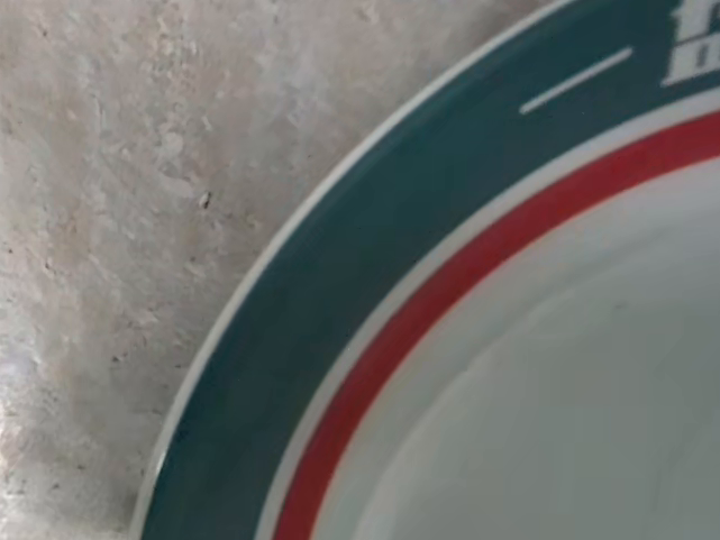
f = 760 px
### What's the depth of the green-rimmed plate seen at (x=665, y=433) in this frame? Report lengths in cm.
13.4 centimetres

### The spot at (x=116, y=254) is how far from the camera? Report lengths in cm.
11.8 centimetres

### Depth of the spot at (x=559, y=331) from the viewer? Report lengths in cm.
12.9 centimetres

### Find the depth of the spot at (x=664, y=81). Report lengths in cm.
11.0 centimetres

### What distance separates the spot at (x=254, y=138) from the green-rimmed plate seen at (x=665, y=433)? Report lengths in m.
0.076 metres

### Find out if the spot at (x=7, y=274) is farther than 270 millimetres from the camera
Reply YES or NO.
NO

